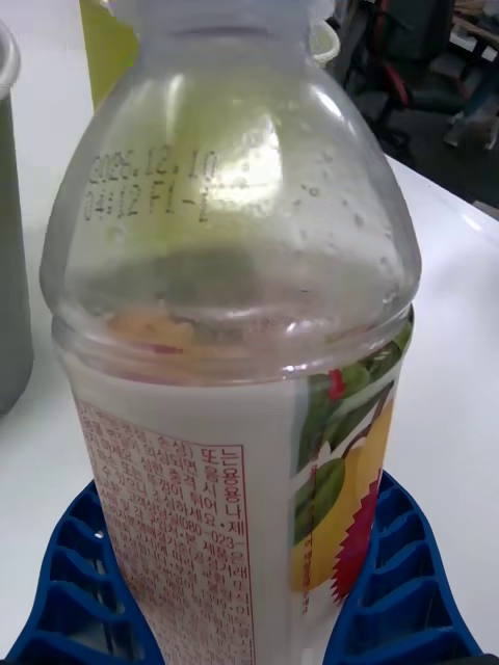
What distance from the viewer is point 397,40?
5.585 feet

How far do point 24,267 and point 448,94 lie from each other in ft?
6.954

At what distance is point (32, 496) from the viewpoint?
0.898 feet

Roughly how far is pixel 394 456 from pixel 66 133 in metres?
0.552

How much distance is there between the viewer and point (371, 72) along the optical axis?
182.4 centimetres

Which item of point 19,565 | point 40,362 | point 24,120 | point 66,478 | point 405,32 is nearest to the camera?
point 19,565

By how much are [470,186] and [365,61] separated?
1.492 metres

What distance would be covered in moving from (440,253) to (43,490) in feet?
1.826

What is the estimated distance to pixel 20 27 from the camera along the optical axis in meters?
0.677

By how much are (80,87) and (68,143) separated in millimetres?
157

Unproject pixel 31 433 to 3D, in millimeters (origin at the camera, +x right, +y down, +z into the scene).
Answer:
(-159, 73, 298)

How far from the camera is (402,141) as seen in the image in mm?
2837

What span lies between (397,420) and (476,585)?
0.139 metres

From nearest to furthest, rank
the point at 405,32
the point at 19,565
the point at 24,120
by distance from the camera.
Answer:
the point at 19,565, the point at 24,120, the point at 405,32

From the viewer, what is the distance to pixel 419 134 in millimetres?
3147

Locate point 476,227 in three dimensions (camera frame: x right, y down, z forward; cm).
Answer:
(36.3, -17.1, 64.4)

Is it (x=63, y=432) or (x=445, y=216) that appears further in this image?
(x=445, y=216)

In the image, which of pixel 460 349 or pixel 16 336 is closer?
pixel 16 336

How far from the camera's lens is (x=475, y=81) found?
2120mm

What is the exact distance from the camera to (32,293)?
1.225 feet

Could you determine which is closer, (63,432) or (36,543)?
(36,543)

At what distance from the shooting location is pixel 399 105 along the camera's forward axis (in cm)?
181.5

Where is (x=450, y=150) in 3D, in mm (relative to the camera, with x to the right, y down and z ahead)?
(1608, -1466, 3214)
